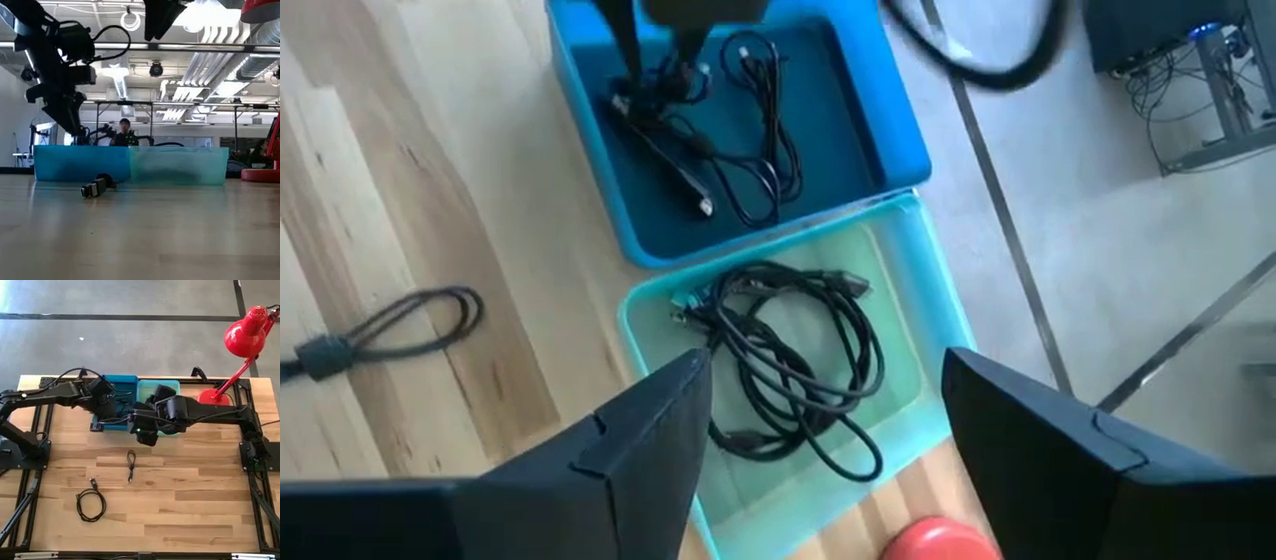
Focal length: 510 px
the green bin seen at (942,311) left/right of gripper = right
fingertip plane to the green bin seen at (942,311) = 29.9 cm
